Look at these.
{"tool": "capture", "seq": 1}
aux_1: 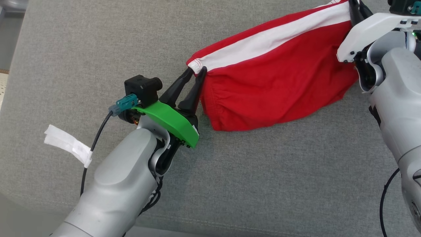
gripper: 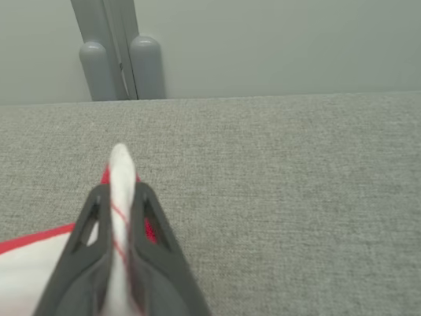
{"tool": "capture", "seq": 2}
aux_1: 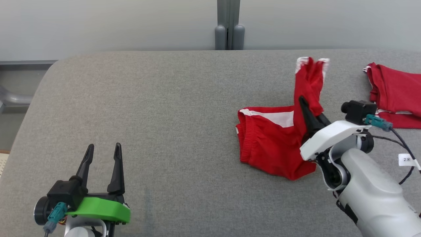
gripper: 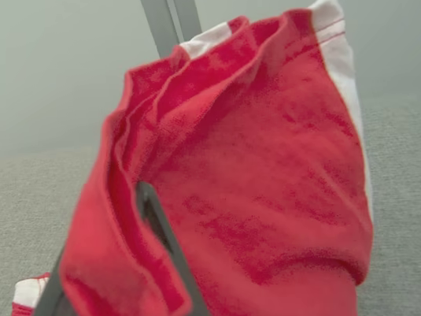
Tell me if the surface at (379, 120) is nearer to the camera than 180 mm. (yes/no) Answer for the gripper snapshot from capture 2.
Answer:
no
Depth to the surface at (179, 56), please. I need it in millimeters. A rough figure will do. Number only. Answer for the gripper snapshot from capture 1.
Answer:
513
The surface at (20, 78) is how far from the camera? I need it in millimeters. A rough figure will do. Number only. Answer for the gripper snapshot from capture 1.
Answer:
528
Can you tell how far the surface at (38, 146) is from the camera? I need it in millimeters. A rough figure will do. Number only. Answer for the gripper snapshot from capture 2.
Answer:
807
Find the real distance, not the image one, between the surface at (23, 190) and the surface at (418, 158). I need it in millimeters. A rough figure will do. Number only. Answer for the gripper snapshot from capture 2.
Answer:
340
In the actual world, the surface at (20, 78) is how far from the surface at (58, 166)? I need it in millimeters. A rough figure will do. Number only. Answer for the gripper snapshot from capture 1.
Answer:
412
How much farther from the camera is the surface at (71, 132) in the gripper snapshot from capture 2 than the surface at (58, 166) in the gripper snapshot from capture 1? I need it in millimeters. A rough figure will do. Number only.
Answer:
587
